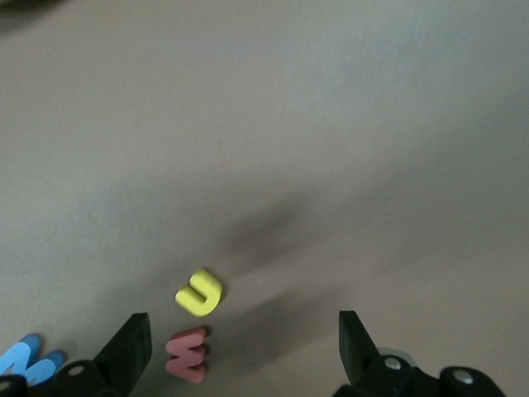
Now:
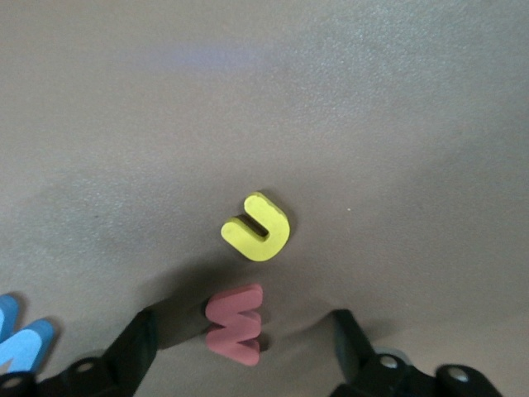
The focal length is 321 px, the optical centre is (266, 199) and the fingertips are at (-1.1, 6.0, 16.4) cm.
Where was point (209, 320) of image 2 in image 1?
[168, 353]
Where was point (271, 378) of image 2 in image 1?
[211, 390]
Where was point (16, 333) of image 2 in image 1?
[37, 361]
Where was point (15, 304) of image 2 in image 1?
[37, 341]
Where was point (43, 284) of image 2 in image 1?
[56, 325]
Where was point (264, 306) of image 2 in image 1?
[205, 344]
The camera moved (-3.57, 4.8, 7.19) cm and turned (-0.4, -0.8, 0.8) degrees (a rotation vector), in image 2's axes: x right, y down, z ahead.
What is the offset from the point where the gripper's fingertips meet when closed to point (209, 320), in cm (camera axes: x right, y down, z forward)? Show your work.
Same point in image 1: (168, 353)
Lens distortion: small
With the camera's turn undone = (168, 353) rotated by (0.4, 0.8, -0.8) degrees = (175, 351)
Disparity in x = 175 - 209 = -34 px
Pixels from centre = 175 - 266 = -91 px
Depth = (focal length × move right - pixels from centre × move ahead) / disparity = (321 × (-3.57) - (-91) × 7.19) / (-34) = (-1145.97 - (-654.29)) / (-34) = -491.68 / (-34) = 14.5 cm
Right of the camera = (x - centre x) × depth / focal length = (209 - 266) × 14.5 / 321 = -2.6 cm
Down from the camera = (y - centre y) × depth / focal length = (320 - 199) × 14.5 / 321 = 5.5 cm
Offset = (right, down, depth) - fingertips = (-2.6, 5.5, 14.5) - (-1.1, 6.0, 16.4) = (-1.5, -0.5, -1.9) cm
Would closing now pinch that exact spot? yes
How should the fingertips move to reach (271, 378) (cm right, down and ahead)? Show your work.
Same point in image 1: (211, 390)
Lens distortion: small
With the camera's turn undone = (211, 390) rotated by (0.4, 0.8, -0.8) degrees = (218, 387)
Disparity in x = 218 - 271 = -53 px
Pixels from centre = 218 - 266 = -48 px
Depth = (focal length × move right - pixels from centre × move ahead) / disparity = (321 × (-3.57) - (-48) × 7.19) / (-53) = (-1145.97 - (-345.12)) / (-53) = -800.85 / (-53) = 15.1 cm
Right of the camera = (x - centre x) × depth / focal length = (271 - 266) × 15.1 / 321 = 0.2 cm
Down from the camera = (y - centre y) × depth / focal length = (378 - 199) × 15.1 / 321 = 8.4 cm
Offset = (right, down, depth) - fingertips = (0.2, 8.4, 15.1) - (-1.1, 6.0, 16.4) = (1.3, 2.4, -1.3) cm
Would closing now pinch that exact spot? no
